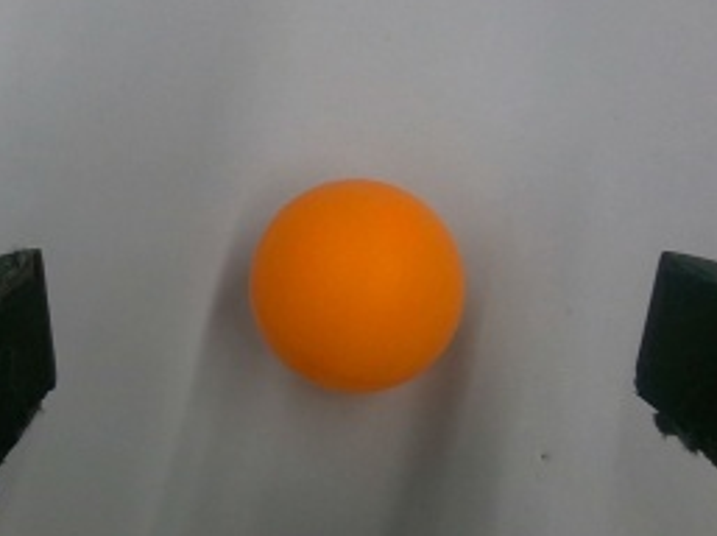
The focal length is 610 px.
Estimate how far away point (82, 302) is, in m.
0.146
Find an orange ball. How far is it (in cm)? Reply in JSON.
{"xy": [358, 266], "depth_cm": 10.2}
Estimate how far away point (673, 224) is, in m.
0.135
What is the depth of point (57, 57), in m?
0.160
